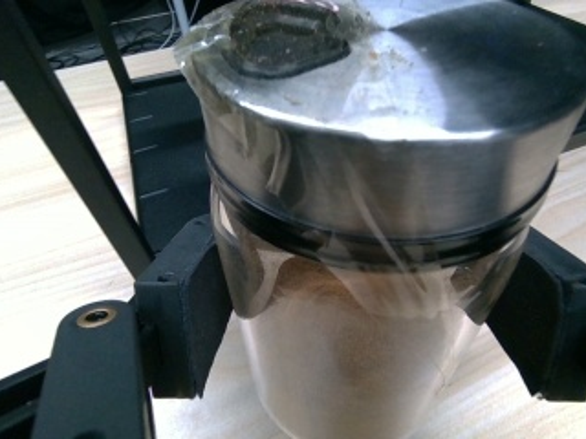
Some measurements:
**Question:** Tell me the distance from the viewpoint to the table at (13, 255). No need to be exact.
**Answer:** Roughly 0.21 meters

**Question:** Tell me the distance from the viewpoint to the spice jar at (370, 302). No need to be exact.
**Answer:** Roughly 0.06 meters

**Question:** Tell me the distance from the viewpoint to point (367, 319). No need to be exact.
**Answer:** Roughly 0.06 meters

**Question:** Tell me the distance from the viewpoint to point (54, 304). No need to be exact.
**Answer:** Roughly 0.18 meters

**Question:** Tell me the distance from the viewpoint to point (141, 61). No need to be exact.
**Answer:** Roughly 0.39 meters

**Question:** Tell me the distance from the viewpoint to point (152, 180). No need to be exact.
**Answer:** Roughly 0.24 meters

